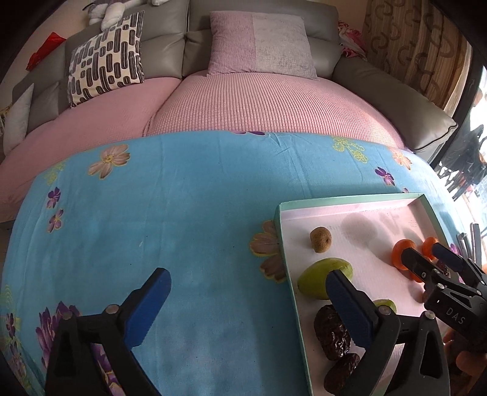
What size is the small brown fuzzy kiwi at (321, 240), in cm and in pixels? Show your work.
Real span ~ 2.6 cm
Opposite edges: (318, 227), (324, 252)
Span in the image = sqrt((324 - 318)**2 + (252 - 227)**2) = 26 px
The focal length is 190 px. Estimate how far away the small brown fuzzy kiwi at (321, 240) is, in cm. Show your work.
Depth = focal length * real span / span in the image = 190 * 2.6 / 26 = 19.0 cm
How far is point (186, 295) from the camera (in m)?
0.16
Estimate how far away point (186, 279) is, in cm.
16.9
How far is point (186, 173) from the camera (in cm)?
24.1
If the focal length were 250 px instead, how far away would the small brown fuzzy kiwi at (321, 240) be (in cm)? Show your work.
Depth = focal length * real span / span in the image = 250 * 2.6 / 26 = 25.0 cm
